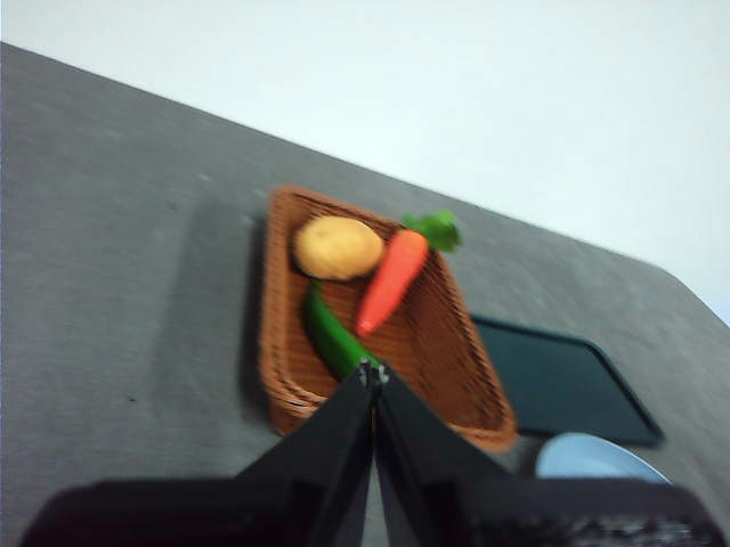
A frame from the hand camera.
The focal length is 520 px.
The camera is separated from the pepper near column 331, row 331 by 16 in.
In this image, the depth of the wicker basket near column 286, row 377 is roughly 12 in.
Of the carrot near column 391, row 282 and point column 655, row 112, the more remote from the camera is point column 655, row 112.
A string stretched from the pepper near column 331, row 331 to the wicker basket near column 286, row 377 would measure 4 in.
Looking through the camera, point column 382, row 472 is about 4 in away.
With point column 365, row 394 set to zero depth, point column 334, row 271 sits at 15 in.
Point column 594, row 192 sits 36 in from the camera.
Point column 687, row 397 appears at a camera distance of 27 in.
